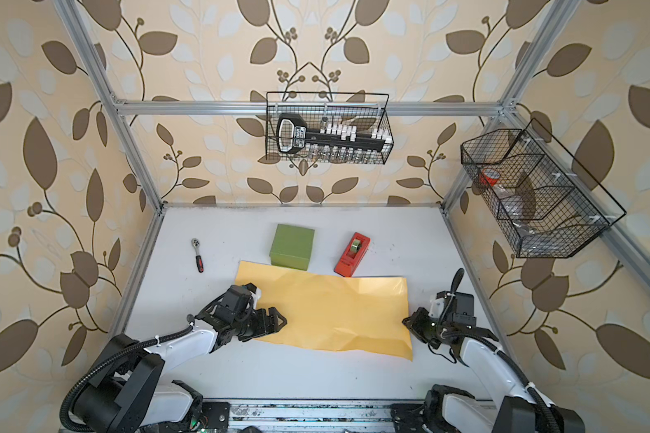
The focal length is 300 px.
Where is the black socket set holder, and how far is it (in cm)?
(293, 134), 85.2 cm
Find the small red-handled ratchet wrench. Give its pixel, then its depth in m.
(195, 243), 1.092 m
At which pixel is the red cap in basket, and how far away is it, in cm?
(491, 178), 82.0 cm
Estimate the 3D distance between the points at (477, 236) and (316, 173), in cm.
61.3
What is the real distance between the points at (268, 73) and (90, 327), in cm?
88.5
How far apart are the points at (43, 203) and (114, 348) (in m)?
0.450
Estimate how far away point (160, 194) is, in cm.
124.1
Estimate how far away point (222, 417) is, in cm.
75.4
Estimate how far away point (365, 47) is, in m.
0.819
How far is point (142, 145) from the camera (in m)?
1.054
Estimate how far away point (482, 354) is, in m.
0.552
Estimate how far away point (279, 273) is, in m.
1.019
